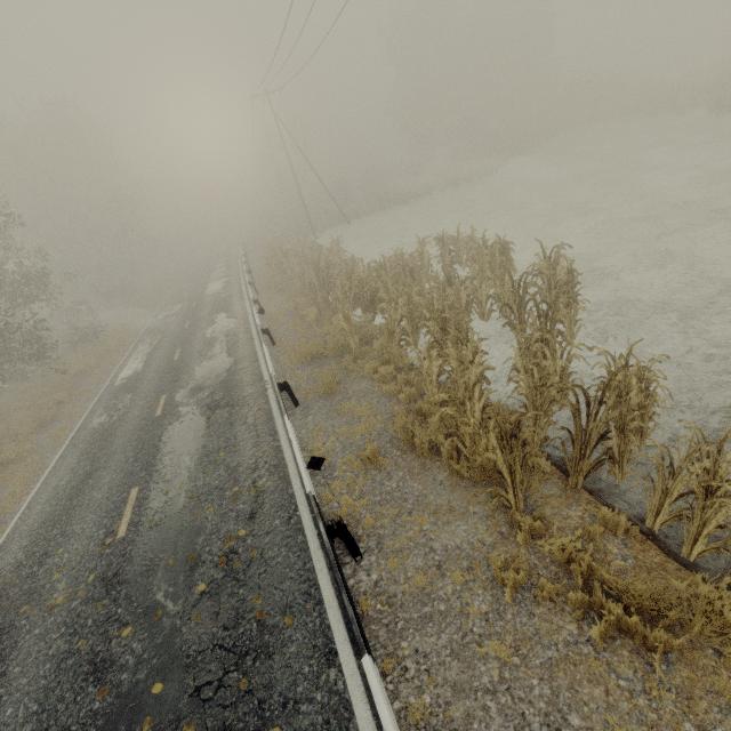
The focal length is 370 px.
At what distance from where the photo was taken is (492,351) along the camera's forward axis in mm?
9711

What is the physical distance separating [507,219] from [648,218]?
744cm

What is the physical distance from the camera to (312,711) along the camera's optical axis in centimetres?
401

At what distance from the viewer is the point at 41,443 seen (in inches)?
549

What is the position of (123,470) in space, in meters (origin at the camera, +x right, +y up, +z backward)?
(-6.34, -2.74, -9.59)

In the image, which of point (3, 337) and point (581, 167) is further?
point (581, 167)

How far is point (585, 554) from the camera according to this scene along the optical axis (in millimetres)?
4527

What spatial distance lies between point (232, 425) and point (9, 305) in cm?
1725

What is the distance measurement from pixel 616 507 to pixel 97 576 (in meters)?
8.77

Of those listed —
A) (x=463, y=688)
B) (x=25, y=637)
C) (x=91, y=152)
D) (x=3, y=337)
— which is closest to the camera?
(x=463, y=688)

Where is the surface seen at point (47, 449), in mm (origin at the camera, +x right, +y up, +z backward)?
(-11552, -3049, -13273)

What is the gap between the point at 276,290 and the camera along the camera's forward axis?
68.9ft

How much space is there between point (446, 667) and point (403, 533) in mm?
1773

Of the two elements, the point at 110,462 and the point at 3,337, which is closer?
the point at 110,462

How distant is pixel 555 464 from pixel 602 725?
3.32m

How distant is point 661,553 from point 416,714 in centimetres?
345

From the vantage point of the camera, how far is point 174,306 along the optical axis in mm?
27859

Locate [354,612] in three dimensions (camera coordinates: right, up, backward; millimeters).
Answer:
(-122, -2788, -4121)

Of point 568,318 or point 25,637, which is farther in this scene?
point 568,318

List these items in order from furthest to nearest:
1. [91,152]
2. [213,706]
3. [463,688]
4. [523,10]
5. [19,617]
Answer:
[523,10] > [91,152] > [19,617] > [213,706] > [463,688]
